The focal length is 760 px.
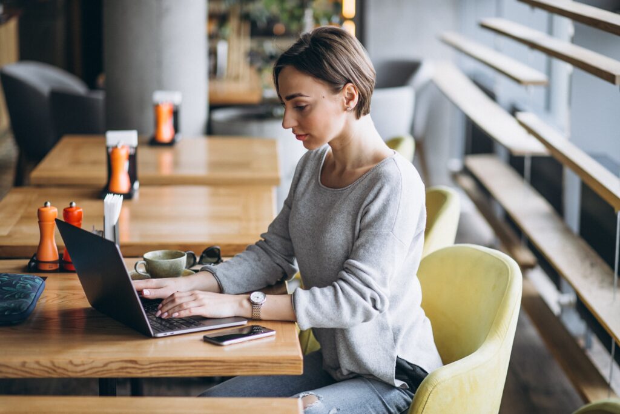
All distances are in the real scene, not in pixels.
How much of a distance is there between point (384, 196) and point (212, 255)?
1.99 feet

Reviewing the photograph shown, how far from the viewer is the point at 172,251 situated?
198 centimetres

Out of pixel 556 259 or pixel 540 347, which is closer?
pixel 556 259

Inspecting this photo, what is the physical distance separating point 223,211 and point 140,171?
62 cm

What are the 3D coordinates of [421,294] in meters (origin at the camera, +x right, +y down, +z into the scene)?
(0.30, 0.24, 2.04)

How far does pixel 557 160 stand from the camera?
3.83 metres

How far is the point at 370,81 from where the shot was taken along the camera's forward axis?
1802 millimetres

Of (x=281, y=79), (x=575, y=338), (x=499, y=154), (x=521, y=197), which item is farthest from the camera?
(x=499, y=154)

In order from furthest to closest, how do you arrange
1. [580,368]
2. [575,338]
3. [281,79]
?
[575,338] > [580,368] > [281,79]

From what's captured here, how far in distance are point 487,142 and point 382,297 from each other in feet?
12.7

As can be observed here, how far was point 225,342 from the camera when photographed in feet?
5.15

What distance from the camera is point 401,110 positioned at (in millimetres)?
5258

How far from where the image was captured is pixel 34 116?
5500 millimetres

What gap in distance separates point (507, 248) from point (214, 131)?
1.81 meters

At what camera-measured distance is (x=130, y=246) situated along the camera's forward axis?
2.29m

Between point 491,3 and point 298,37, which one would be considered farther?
point 491,3

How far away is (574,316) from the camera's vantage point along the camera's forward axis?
11.5 feet

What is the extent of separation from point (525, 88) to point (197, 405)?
13.0 ft

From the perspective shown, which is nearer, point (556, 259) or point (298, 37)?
point (298, 37)

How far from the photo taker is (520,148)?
3396 mm

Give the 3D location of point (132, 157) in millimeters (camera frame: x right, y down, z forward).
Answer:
(-661, -185, 2820)

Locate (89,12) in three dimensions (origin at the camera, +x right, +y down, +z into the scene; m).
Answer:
(-2.78, -2.45, 9.54)

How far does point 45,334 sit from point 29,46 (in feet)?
28.6
